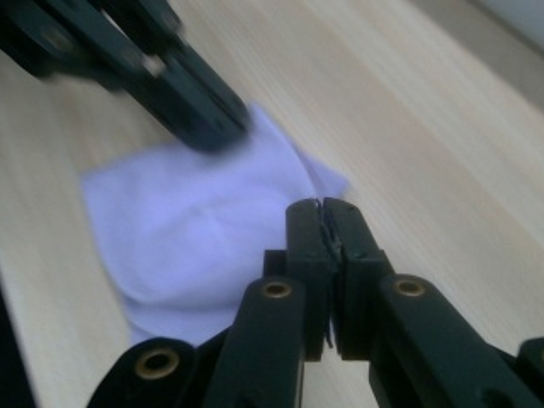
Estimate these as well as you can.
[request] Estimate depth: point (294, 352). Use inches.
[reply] The camera is 2.1 in from point (294, 352).
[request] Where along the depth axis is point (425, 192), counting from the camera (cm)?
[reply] Estimated at 15.7 cm.
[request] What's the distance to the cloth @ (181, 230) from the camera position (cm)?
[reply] Maybe 13.6 cm.
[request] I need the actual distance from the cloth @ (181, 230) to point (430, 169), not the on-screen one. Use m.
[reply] Roughly 0.110 m in a straight line.
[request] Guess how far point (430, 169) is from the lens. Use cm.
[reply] Close to 16.1 cm.
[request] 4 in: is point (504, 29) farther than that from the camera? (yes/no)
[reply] yes
